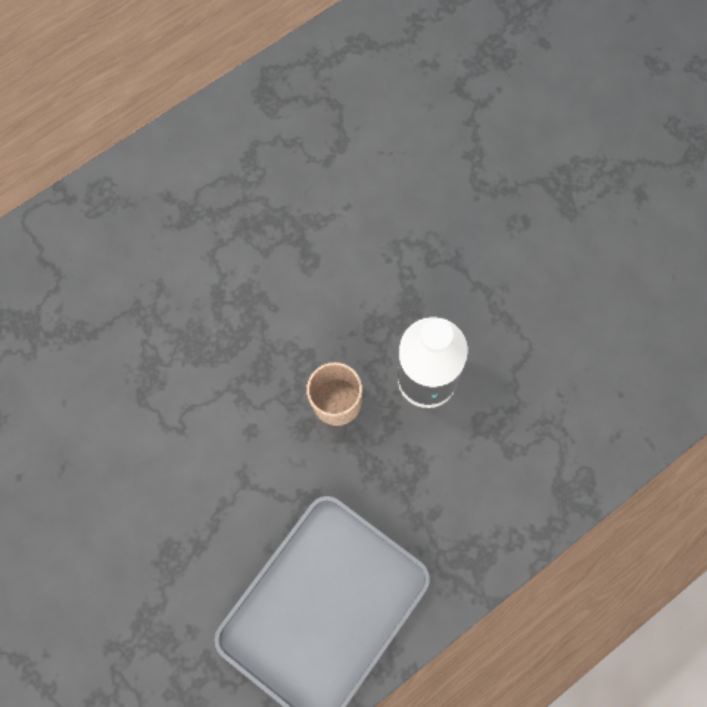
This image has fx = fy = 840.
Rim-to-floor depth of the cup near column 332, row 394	0.059 metres
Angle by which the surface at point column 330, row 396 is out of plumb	90°
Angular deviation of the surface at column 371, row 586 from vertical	90°
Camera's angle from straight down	16°
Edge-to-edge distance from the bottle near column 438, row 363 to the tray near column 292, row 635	0.137 metres
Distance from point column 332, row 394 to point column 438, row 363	0.178 metres
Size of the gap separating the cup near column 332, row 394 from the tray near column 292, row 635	0.080 metres
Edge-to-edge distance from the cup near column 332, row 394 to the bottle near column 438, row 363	0.043 metres
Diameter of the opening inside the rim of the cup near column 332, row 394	0.054 metres
